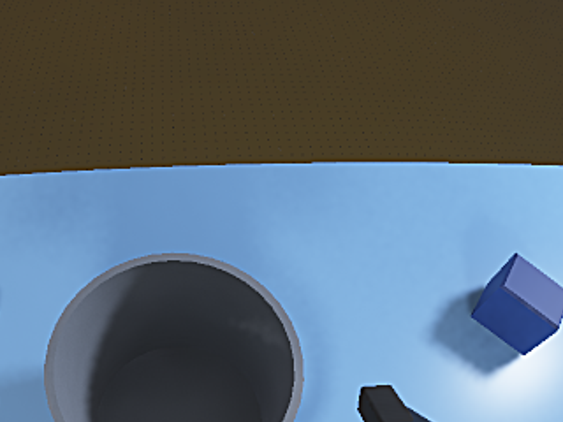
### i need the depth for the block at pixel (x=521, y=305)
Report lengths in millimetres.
239

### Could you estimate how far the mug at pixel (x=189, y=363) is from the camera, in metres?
0.228

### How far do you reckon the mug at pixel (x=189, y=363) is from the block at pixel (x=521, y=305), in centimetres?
16.8

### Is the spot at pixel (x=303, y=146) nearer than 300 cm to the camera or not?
Yes.

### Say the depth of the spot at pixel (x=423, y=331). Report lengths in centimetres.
26.1

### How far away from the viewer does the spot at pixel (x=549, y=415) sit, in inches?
9.5

